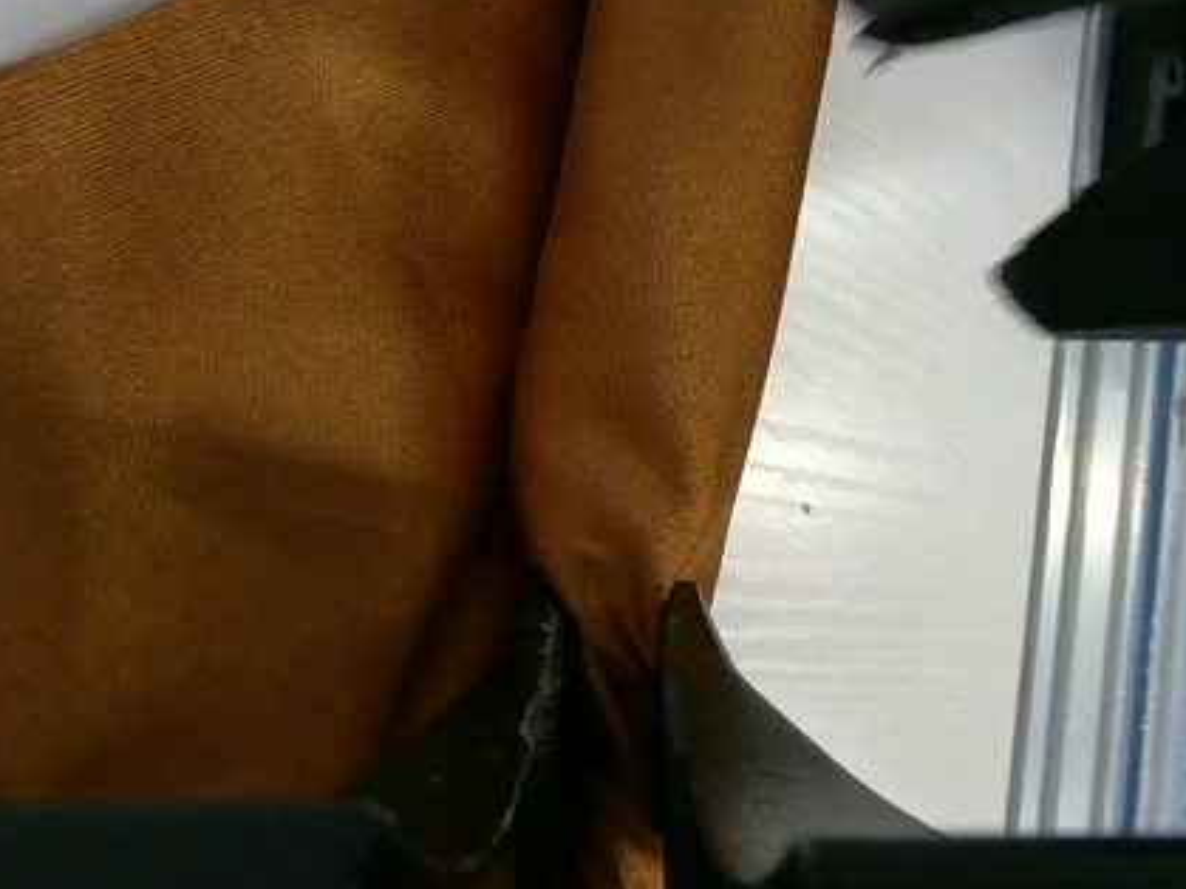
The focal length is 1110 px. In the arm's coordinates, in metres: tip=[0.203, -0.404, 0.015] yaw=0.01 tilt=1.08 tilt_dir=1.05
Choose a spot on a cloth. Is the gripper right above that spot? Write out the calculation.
Cloth: at (174, 377)
Spot straight below the gripper: (549, 599)
Error right in the image ≈ -0.054 m
Error up in the image ≈ 0.029 m
Image right, in the arm's axes = (cos(yaw), sin(yaw)) = (cos(0.01), sin(0.01)) = (1.000, 0.010)
Image up, in the arm's axes = (-sin(yaw), cos(yaw)) = (-0.010, 1.000)
Move = error right × image right + error up × image up = -0.054 × (1.000, 0.010) + 0.029 × (-0.010, 1.000) = (-0.054, 0.028) m
Goal = tip + move = (0.203, -0.404) + (-0.054, 0.028) = (0.149, -0.376) m
Distance to move = √((-0.054)² + 0.028²) = 0.061 m
Lined up (within 0.02 m)? 0.061 ≥ 0.02, so no
